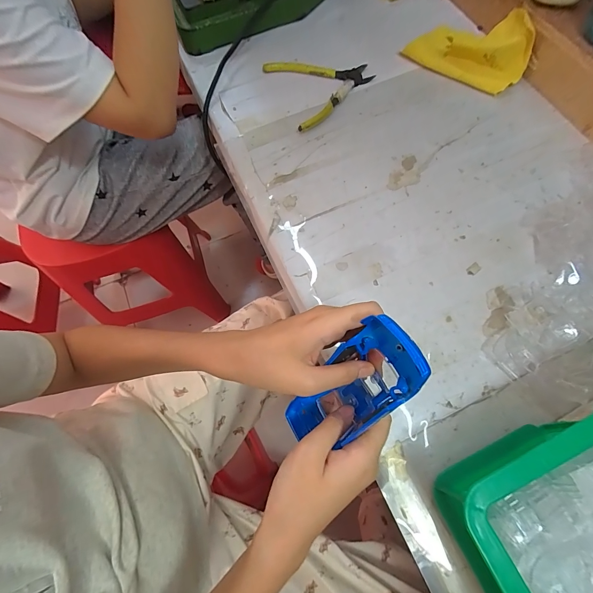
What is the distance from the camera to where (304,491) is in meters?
0.212

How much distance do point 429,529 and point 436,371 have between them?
131 mm

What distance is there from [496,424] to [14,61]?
575 millimetres

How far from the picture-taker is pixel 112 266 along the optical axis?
2.323 feet

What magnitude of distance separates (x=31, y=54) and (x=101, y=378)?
12.91 inches

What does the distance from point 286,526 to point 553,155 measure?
499 mm

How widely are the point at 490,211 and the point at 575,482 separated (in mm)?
275

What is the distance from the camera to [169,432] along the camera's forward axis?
455 millimetres

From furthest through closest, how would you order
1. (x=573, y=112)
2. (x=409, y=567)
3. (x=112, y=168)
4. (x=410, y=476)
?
(x=112, y=168) > (x=409, y=567) > (x=573, y=112) > (x=410, y=476)

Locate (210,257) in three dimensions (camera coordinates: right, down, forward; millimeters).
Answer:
(-324, -148, 1216)

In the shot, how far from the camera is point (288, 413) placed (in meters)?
0.274

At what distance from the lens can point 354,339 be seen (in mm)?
227

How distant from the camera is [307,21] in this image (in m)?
0.527

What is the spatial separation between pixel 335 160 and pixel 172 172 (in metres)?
0.322

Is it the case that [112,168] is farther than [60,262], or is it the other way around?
[60,262]

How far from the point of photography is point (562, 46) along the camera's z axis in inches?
15.81

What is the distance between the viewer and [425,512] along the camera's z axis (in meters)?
0.271

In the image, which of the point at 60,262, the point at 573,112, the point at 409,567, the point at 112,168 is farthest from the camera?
the point at 60,262

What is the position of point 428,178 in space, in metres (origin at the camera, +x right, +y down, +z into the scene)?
(0.163, -0.146, 0.398)

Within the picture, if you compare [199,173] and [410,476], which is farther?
[199,173]

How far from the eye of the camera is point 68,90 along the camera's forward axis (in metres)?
0.347

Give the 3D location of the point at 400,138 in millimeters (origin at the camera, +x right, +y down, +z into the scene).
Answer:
(137, -207, 422)

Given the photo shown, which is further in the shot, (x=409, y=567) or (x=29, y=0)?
(x=409, y=567)
